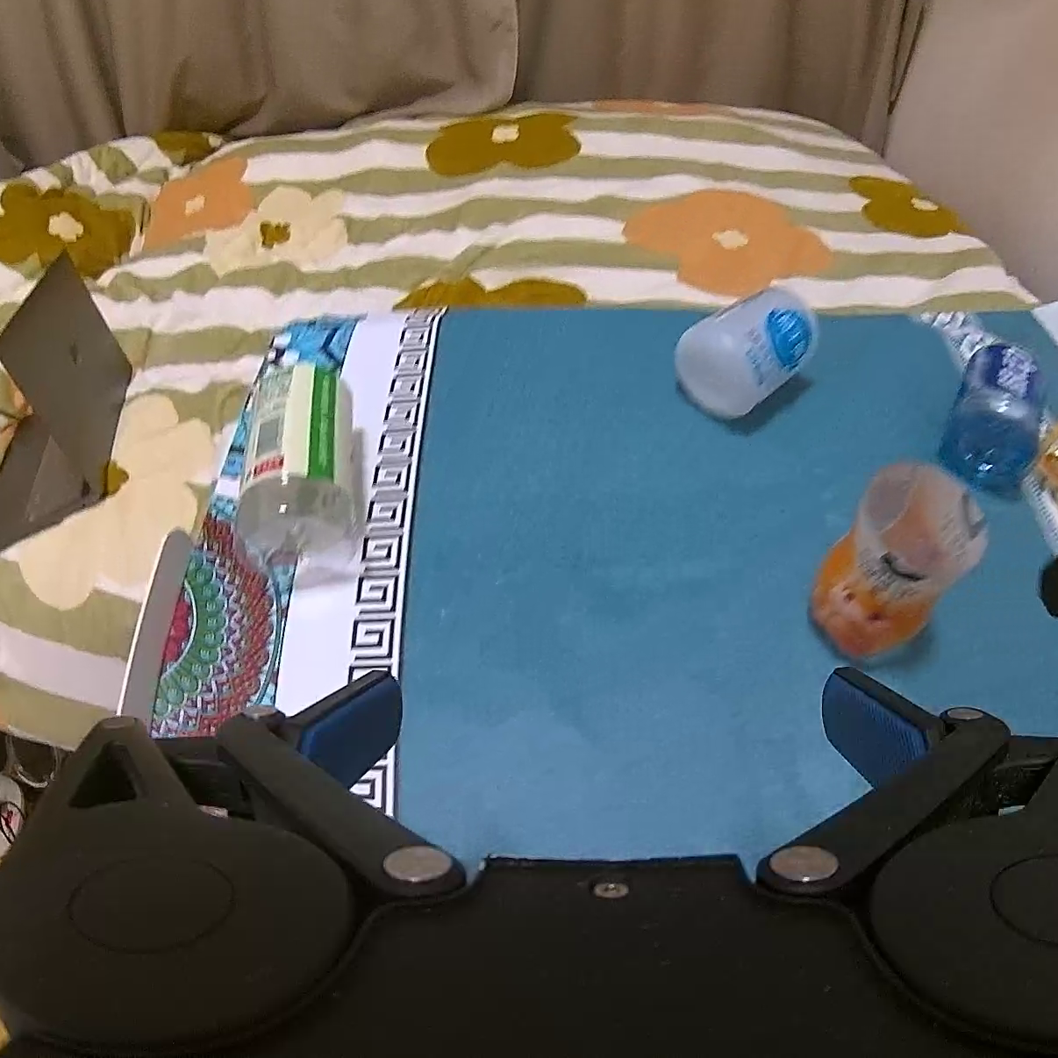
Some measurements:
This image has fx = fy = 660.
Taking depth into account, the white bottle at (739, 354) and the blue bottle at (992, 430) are 0.168 meters apart.
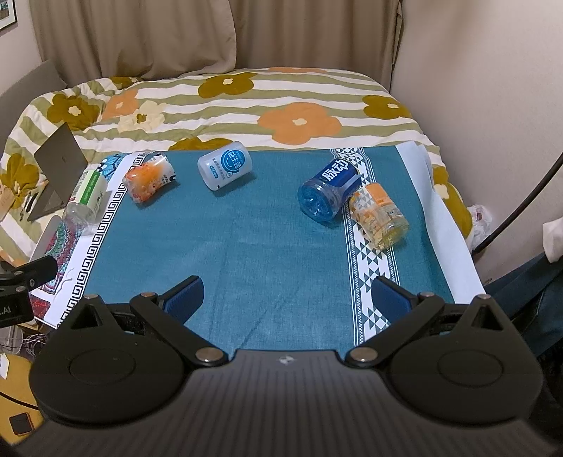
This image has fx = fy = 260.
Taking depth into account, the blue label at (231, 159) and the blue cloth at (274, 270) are 0.185 meters apart.
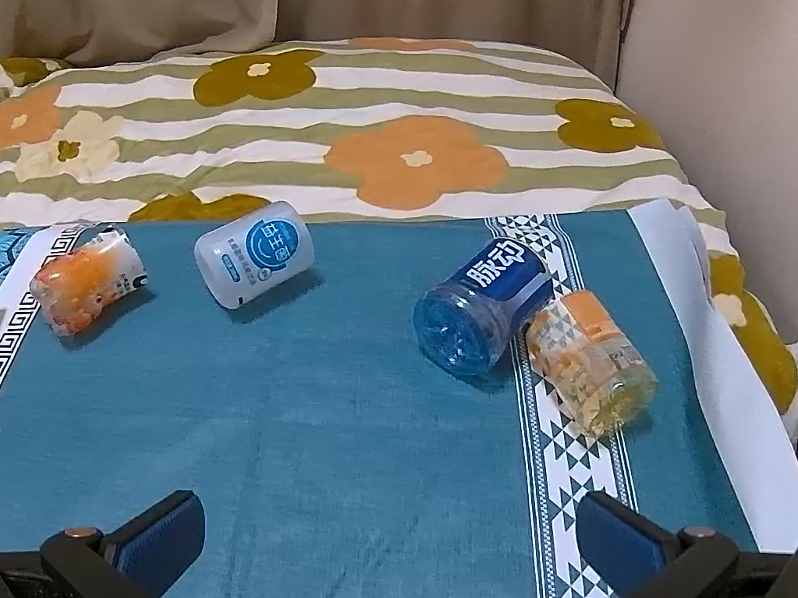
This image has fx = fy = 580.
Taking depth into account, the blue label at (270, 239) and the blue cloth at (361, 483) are 0.186 meters apart.
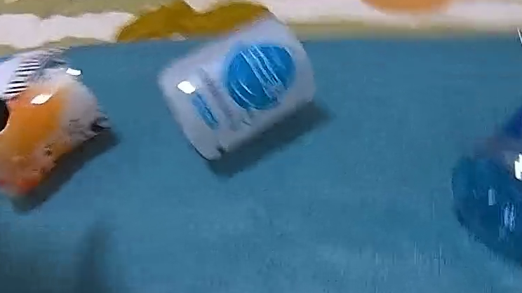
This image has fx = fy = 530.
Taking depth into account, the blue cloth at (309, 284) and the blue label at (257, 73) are 0.115 meters apart.
